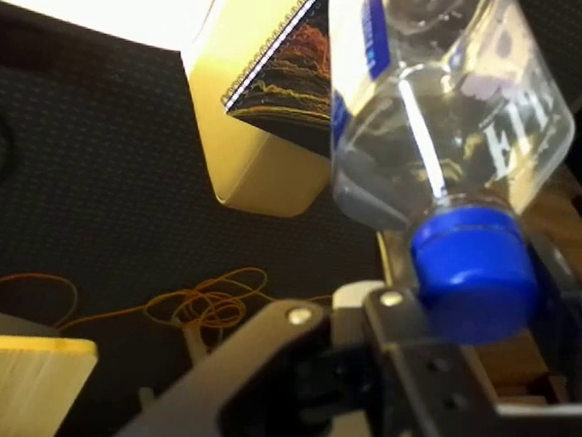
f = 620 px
Q1. Say whether the spot at pixel (261, 10) is located less than 30 cm from the camera that shot this. Yes or no?
A1. no

Q2. Checking: how far is the spot at pixel (144, 0) from my camera right now (centimeters)? Digits only.
A2. 73.4

Q3. In this picture, how far from the camera is the spot at pixel (13, 359) (centimeters)? Digits only.
A3. 70.5

Q4. Estimate how far from the lens the spot at pixel (285, 130) is. I need it in centimeters. Digits only.
A4. 58.6

